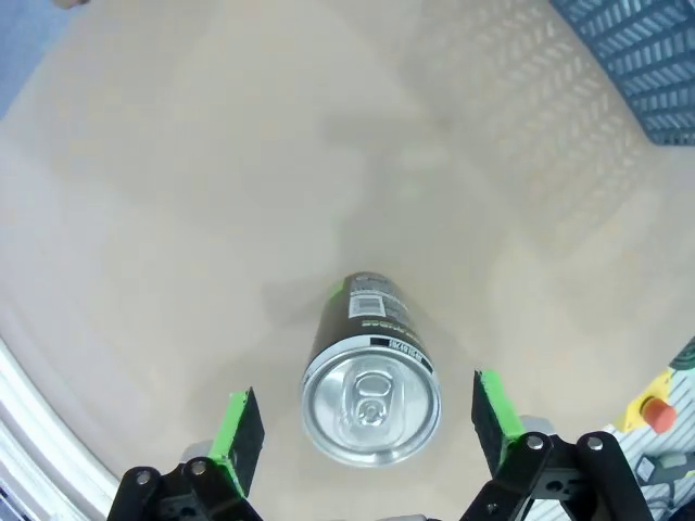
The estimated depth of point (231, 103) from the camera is 249 mm.
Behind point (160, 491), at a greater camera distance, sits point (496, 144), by 167 mm.
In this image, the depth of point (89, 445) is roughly 307 mm.
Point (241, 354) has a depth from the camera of 282 mm.
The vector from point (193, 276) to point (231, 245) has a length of 38 mm.
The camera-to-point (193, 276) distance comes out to 272 mm.
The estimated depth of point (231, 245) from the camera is 267 mm.
